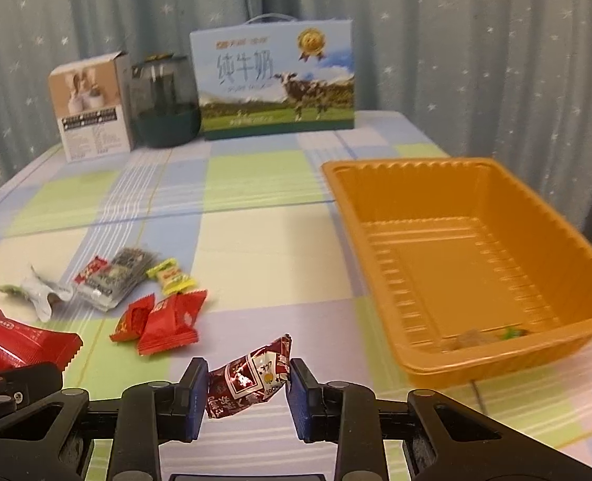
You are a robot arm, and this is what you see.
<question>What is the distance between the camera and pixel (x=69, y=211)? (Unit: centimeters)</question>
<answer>about 48.3 cm</answer>
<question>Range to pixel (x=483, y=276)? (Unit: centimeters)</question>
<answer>about 34.6 cm</answer>
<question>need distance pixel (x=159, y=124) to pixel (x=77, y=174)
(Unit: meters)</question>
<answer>about 0.168 m</answer>
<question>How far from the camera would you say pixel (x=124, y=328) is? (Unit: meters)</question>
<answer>about 0.280 m</answer>
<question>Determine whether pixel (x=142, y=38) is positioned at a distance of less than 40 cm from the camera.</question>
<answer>no</answer>
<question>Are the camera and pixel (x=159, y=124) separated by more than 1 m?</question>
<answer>no</answer>
